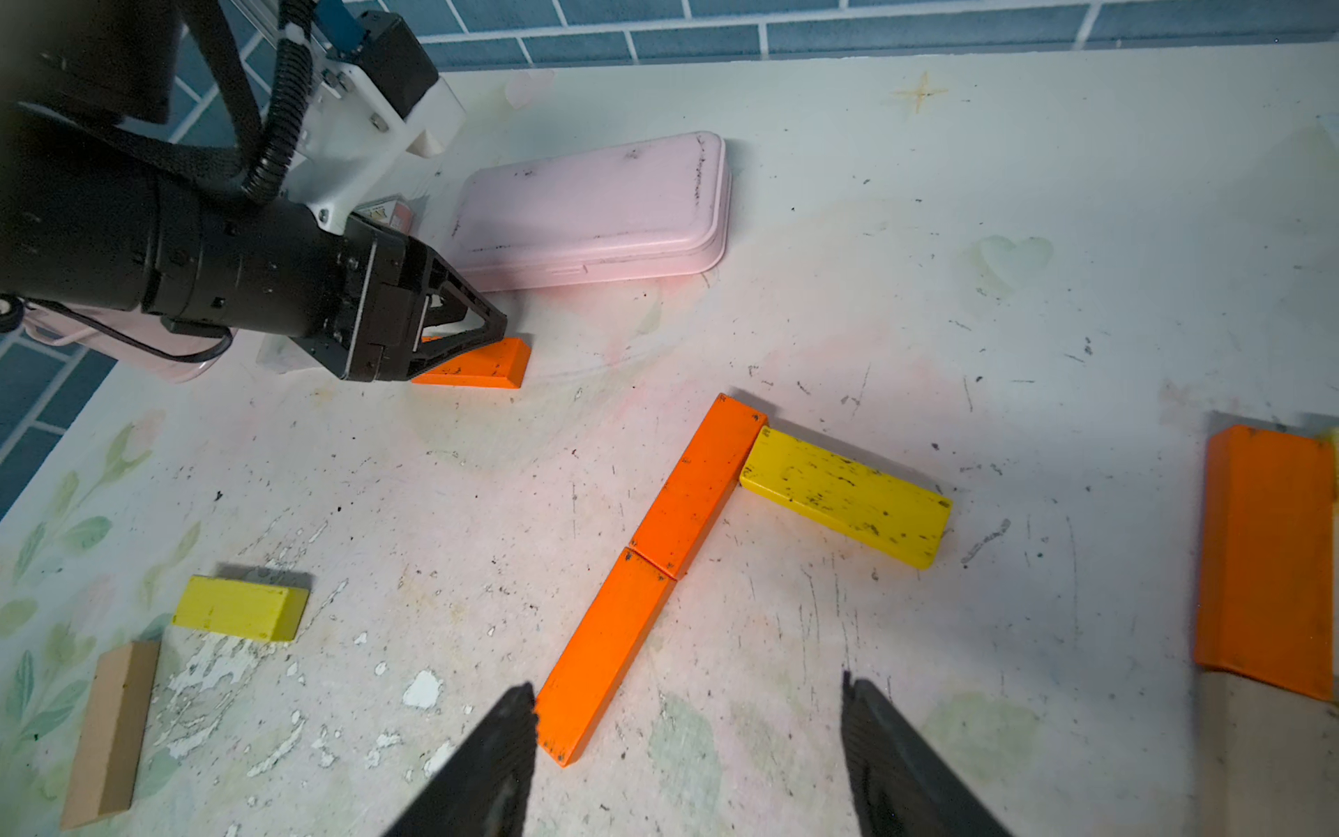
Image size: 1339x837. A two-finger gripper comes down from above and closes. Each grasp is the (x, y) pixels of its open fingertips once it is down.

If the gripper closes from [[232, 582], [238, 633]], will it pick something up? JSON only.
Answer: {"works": false, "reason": "too_narrow"}

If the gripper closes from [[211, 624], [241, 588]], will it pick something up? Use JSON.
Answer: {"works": false, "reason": "too_narrow"}

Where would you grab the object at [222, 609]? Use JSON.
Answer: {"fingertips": [[230, 654], [264, 566]]}

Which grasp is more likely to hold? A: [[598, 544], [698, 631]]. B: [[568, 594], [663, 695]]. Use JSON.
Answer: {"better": "A", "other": "off_balance"}

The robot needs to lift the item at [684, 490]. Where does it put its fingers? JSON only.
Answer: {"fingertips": [[621, 534], [700, 593]]}

